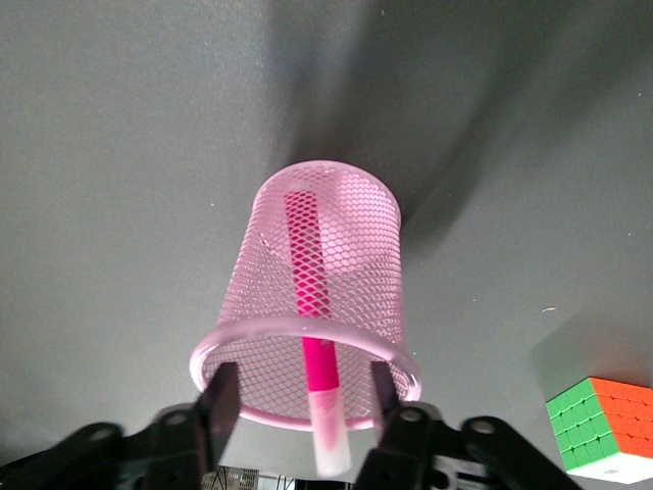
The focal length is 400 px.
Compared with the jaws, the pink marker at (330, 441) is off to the right.
